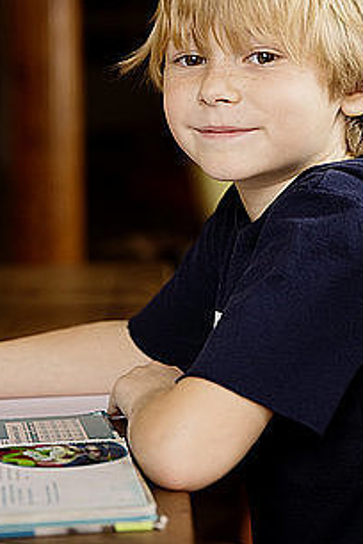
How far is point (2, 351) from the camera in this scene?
3.54ft

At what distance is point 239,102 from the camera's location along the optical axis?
0.96 meters

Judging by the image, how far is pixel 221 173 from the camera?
0.98 m

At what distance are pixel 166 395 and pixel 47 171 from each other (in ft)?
12.0

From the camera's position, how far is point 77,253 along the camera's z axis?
14.6 feet

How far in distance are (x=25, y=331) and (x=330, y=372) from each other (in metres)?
0.66

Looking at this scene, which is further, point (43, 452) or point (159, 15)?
point (159, 15)

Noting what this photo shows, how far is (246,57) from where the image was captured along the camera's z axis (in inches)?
37.9

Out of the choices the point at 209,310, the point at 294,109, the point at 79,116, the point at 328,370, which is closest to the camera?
the point at 328,370

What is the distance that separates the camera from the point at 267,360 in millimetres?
789

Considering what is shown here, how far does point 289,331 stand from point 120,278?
1066mm

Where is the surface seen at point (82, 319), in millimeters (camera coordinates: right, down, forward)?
(-124, 59, 1486)

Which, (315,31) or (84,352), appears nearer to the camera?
(315,31)

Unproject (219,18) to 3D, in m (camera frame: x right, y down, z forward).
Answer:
(0.03, -0.21, 0.95)

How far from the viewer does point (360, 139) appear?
1.06 meters

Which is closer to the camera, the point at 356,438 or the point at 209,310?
the point at 356,438

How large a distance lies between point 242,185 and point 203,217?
245cm

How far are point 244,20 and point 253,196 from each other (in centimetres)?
17

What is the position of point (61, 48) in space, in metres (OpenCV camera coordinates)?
(-0.45, -0.83, 4.31)

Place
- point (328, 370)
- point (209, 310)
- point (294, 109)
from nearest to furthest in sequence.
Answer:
point (328, 370)
point (294, 109)
point (209, 310)

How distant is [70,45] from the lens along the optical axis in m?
4.33

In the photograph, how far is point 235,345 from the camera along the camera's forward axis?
79 cm

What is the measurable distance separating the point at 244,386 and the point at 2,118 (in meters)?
8.76
